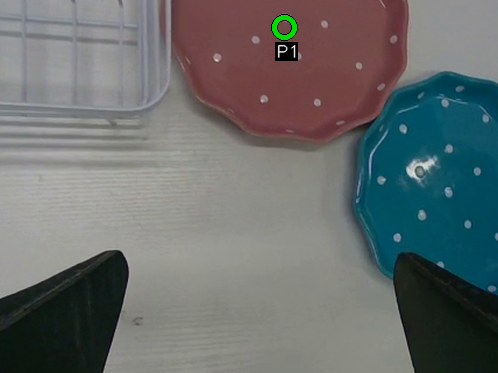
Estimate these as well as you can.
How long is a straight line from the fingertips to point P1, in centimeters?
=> 25.6
